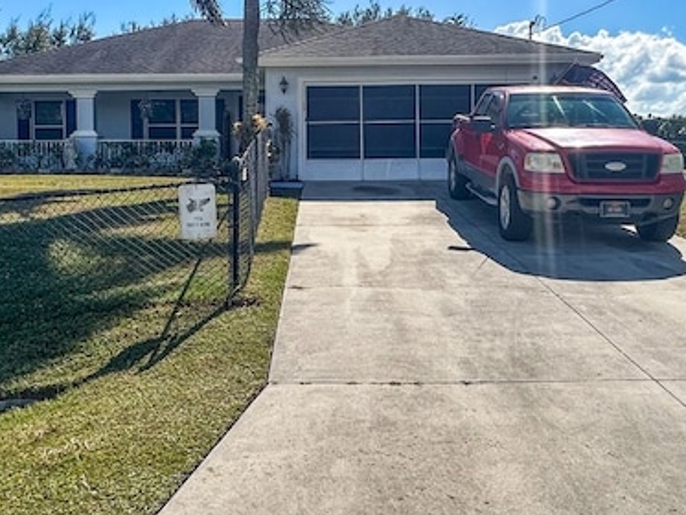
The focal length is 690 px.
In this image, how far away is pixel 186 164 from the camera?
59.6ft

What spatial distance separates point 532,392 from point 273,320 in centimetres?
218

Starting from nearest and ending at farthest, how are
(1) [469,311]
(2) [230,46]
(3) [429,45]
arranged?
(1) [469,311] < (3) [429,45] < (2) [230,46]

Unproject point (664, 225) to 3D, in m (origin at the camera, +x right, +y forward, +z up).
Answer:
(3.90, 8.61, 0.41)

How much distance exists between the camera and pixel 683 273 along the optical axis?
7374mm

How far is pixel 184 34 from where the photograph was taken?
21543 millimetres

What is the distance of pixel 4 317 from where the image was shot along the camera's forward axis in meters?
6.08

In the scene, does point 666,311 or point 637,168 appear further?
point 637,168

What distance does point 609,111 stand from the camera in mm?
9231

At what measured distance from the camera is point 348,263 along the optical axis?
762 cm

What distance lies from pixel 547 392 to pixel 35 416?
119 inches

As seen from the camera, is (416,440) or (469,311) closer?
(416,440)

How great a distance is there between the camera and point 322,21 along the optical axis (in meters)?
13.6

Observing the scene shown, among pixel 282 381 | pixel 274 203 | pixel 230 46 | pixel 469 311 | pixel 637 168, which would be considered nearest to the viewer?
pixel 282 381

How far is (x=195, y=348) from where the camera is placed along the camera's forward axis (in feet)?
16.5

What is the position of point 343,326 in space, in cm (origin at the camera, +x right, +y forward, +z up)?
(-1, 553, -53)

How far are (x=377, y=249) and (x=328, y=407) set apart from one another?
443cm

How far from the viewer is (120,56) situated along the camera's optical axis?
65.0ft

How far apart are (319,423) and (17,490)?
4.98 ft

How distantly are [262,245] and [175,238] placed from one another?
1.12 m

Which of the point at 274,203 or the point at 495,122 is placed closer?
the point at 495,122

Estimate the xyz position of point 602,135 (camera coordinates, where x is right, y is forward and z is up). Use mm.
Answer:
(3102, 8327, 1482)

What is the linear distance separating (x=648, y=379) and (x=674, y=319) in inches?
59.3
